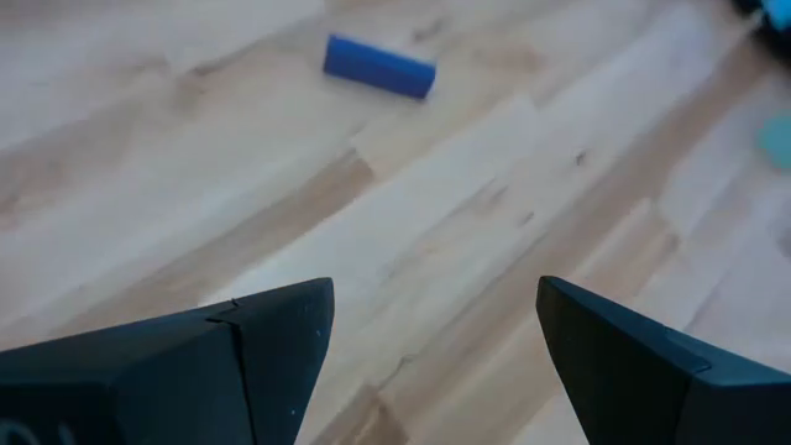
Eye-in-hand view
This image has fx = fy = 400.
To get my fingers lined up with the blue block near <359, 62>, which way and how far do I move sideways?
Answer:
Left 38 millimetres
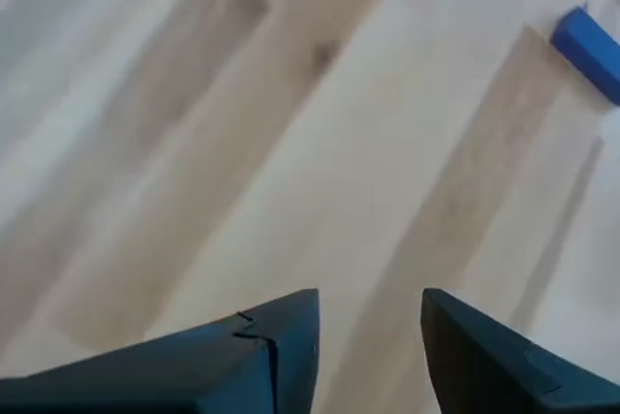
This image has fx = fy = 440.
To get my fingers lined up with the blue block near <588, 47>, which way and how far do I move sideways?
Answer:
Right 162 millimetres
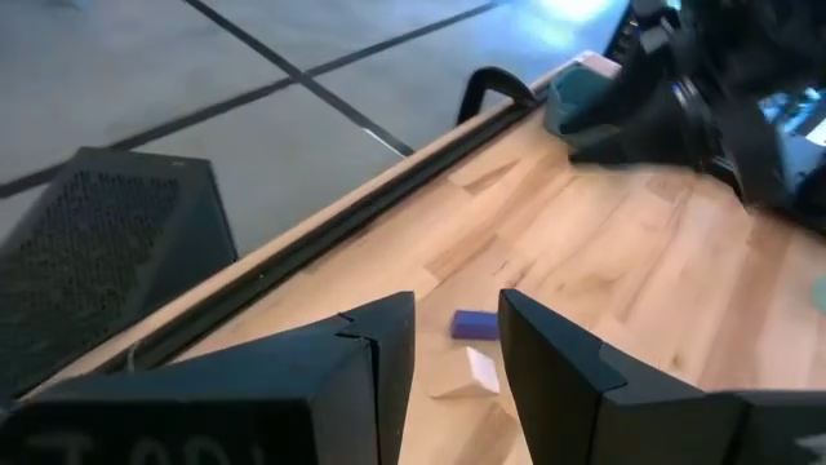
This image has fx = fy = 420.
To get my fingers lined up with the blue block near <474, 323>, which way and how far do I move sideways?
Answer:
Right 36 millimetres
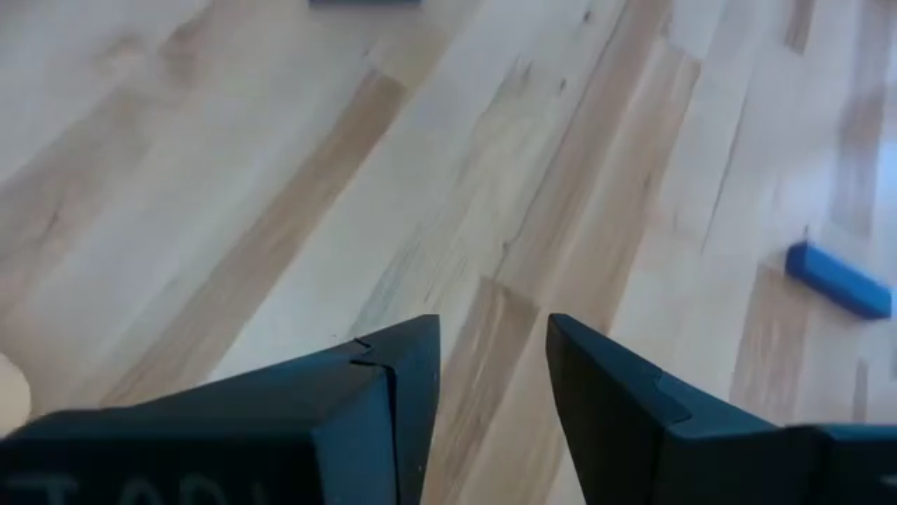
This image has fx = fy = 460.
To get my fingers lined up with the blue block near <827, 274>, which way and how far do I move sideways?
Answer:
Right 249 millimetres
